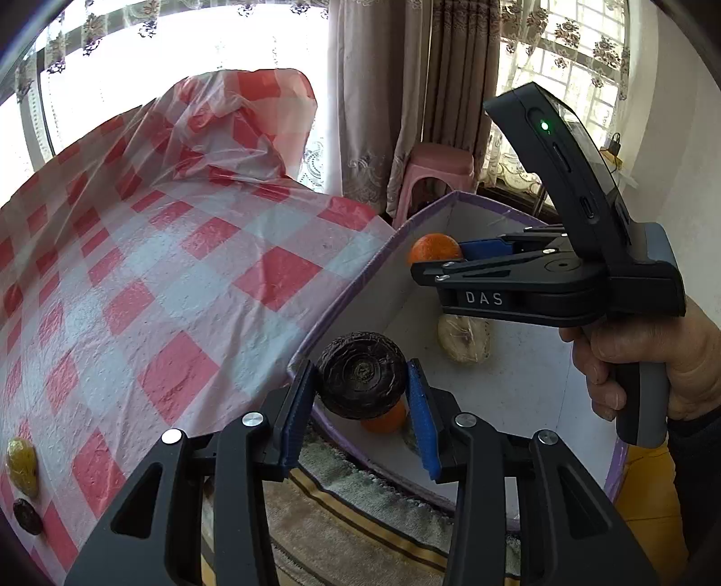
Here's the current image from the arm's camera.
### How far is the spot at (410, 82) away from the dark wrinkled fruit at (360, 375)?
1023 millimeters.

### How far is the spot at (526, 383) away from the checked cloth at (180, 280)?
378 millimeters.

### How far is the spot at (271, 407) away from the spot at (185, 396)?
109 millimeters.

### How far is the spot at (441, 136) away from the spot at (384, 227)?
1370 millimeters.

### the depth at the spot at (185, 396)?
149 millimeters.

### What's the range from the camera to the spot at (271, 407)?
86 millimeters.

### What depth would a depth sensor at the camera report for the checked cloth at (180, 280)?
216 millimeters.

